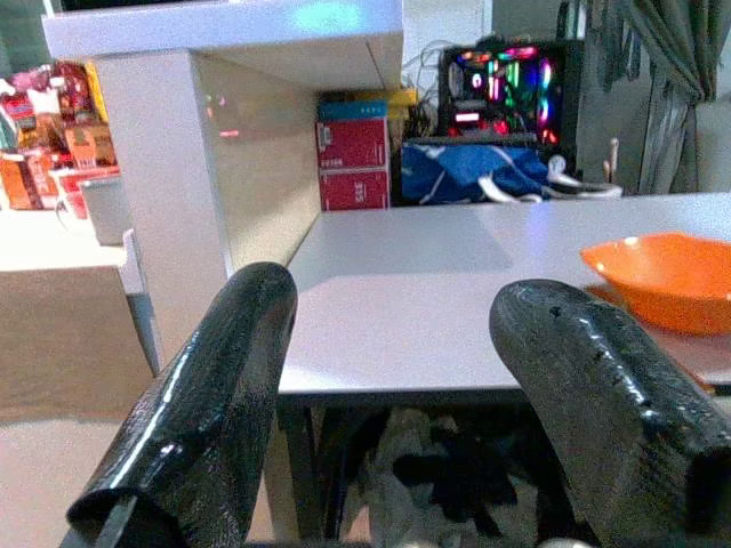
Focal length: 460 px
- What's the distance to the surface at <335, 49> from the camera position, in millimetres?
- I'd say 465 millimetres.
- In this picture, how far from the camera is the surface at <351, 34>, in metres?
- Approximately 0.408 metres.
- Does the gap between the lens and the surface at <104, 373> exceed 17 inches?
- Yes
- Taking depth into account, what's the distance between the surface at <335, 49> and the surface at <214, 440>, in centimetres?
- I'd say 47.4 centimetres.
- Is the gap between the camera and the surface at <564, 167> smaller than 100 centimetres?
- No
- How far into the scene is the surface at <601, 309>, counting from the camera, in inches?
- Roughly 3.0 inches.
